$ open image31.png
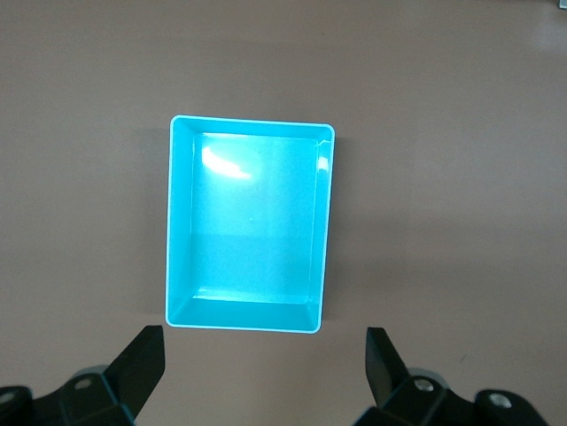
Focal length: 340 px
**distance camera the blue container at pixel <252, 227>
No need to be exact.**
0.62 m

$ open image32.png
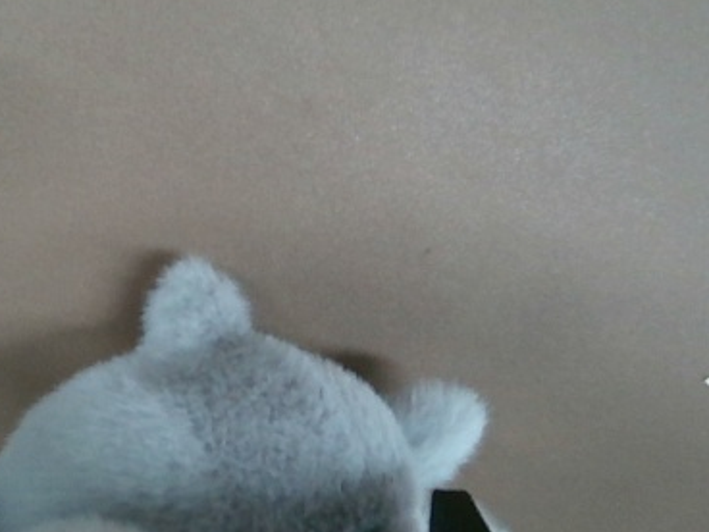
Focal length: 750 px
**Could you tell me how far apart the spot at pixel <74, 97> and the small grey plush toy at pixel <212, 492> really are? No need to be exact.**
0.09 m

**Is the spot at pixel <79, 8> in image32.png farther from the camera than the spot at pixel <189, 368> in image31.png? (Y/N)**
N

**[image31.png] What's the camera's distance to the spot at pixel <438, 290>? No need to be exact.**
0.64 m

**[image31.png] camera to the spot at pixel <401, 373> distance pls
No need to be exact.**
0.12 m

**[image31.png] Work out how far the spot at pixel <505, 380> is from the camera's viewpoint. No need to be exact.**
0.67 m

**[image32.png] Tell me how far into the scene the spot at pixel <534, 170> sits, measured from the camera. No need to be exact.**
0.20 m

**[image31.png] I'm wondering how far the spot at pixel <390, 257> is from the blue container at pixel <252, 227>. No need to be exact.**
0.26 m

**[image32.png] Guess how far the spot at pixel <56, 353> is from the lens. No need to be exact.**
0.17 m

